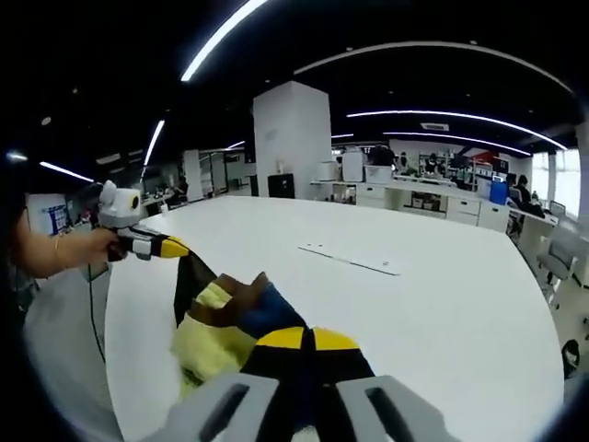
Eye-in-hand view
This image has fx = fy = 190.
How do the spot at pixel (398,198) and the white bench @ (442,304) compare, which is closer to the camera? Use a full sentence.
In this photo, of the spot at pixel (398,198) and the white bench @ (442,304), the one closer to the camera is the white bench @ (442,304).
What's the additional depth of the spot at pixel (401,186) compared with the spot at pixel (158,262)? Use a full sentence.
Behind the spot at pixel (158,262), at a greater camera distance, sits the spot at pixel (401,186), by 59.1 inches.
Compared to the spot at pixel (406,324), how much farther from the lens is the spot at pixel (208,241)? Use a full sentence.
The front-to-back separation from the spot at pixel (406,324) back to the spot at pixel (208,241) is 15.9 inches.
